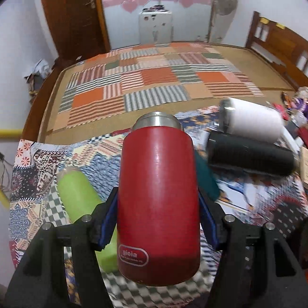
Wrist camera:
Straight-line distance, the black flask at pixel (250, 156) to point (36, 135): 81.0 centimetres.
The green cup at pixel (80, 196) has a depth from the camera of 18.4 centimetres.
Of the red flask at pixel (159, 196) and the black flask at pixel (250, 156), nearest the camera position is the red flask.
